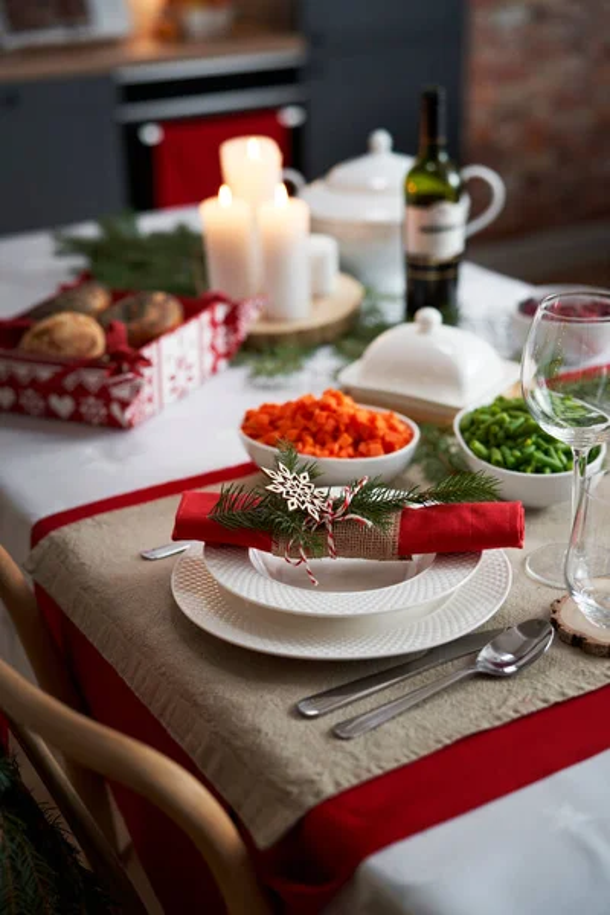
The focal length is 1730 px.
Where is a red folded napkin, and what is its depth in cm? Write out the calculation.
Position in the image: (392, 545)
Endpoints: (176, 526), (523, 529)
Span in the image = √((523 − 176)² + (529 − 526)²) = 347 px
Real span ≈ 28.5 cm
Depth = focal length × real span ÷ span in the image = 1730 × 28.5 ÷ 347 = 142.1 cm
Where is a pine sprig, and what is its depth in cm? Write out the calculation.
Position in the image: (363, 500)
Endpoints: (211, 516), (494, 488)
Span in the image = √((494 − 211)² + (516 − 488)²) = 284 px
Real span ≈ 23.7 cm
Depth = focal length × real span ÷ span in the image = 1730 × 23.7 ÷ 284 = 144.4 cm
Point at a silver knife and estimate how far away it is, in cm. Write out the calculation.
Position in the image: (392, 674)
Endpoints: (298, 711), (502, 630)
Span in the image = √((502 − 298)² + (711 − 630)²) = 219 px
Real span ≈ 16.9 cm
Depth = focal length × real span ÷ span in the image = 1730 × 16.9 ÷ 219 = 133.5 cm
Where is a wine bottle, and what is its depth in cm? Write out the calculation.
Position in the image: (432, 217)
Endpoints: (435, 86), (444, 321)
Span in the image = √((444 − 435)² + (321 − 86)²) = 235 px
Real span ≈ 27.5 cm
Depth = focal length × real span ÷ span in the image = 1730 × 27.5 ÷ 235 = 202.4 cm
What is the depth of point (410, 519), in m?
1.425
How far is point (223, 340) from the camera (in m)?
2.005
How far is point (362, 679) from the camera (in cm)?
133.2
